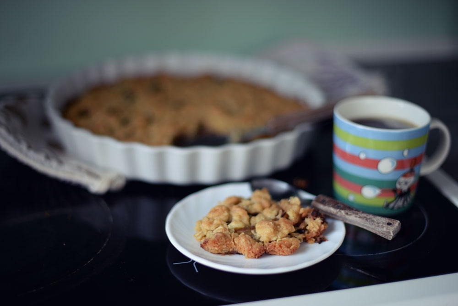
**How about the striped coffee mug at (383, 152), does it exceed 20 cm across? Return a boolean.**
false

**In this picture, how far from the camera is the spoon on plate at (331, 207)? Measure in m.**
0.514

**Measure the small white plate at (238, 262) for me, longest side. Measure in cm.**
13.1

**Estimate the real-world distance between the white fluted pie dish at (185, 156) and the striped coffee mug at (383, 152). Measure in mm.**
174

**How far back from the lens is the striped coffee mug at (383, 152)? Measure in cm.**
51.6

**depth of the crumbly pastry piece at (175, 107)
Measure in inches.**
27.2

